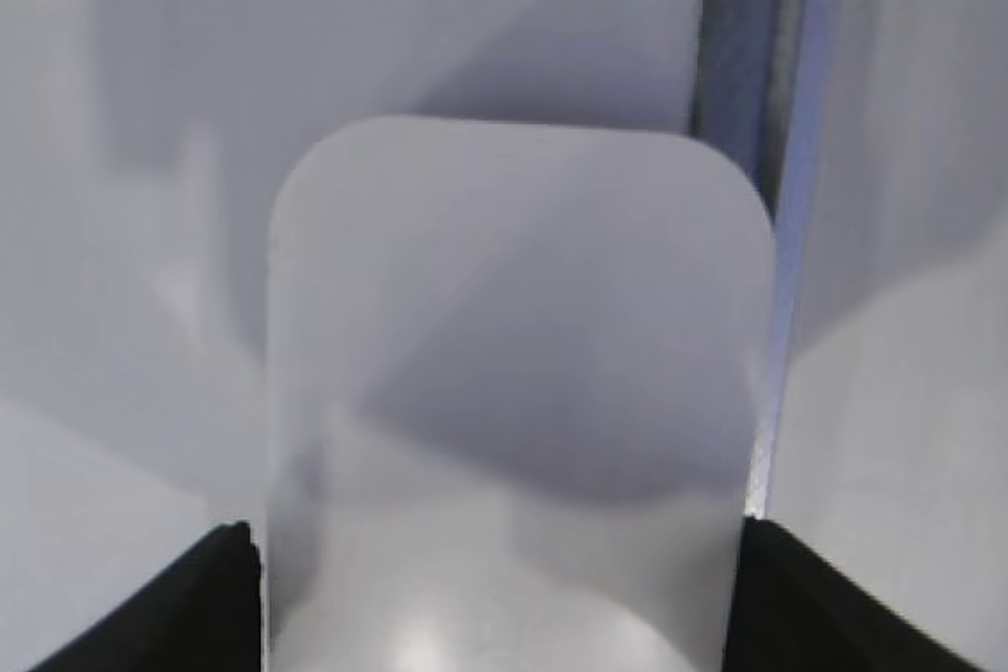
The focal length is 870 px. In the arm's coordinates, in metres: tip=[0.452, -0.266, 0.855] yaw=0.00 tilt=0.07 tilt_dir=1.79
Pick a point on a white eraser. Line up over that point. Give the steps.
White eraser: at (510, 442)
Spot straight below the gripper: (487, 575)
Offset right in the image ≈ 0.003 m
Offset up in the image ≈ 0.024 m
Image right, in the arm's axes = (cos(yaw), sin(yaw)) = (cos(0.00), sin(0.00)) = (1.000, 0.000)
Image up, in the arm's axes = (-sin(yaw), cos(yaw)) = (0.000, 1.000)
Move = offset right × image right + offset up × image up = 0.003 × (1.000, 0.000) + 0.024 × (0.000, 1.000) = (0.003, 0.024) m
Target = tip + move = (0.452, -0.266) + (0.003, 0.024) = (0.455, -0.242) m
Distance to move = √(0.003² + 0.024²) = 0.024 m
Lined up to begin with (within 0.02 m)? 0.024 ≥ 0.02, so no
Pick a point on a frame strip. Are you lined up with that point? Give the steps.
Frame strip: at (749, 109)
Spot straight below the gripper: (487, 575)
Offset right in the image ≈ 0.038 m
Offset up in the image ≈ 0.061 m
Image right, in the arm's axes = (cos(yaw), sin(yaw)) = (cos(0.00), sin(0.00)) = (1.000, 0.000)
Image up, in the arm's axes = (-sin(yaw), cos(yaw)) = (0.000, 1.000)
Move = offset right × image right + offset up × image up = 0.038 × (1.000, 0.000) + 0.061 × (0.000, 1.000) = (0.038, 0.061) m
Target = tip + move = (0.452, -0.266) + (0.038, 0.061) = (0.490, -0.205) m
Distance to move = √(0.038² + 0.061²) = 0.072 m
Lined up (within 0.02 m)? 0.072 ≥ 0.02, so no
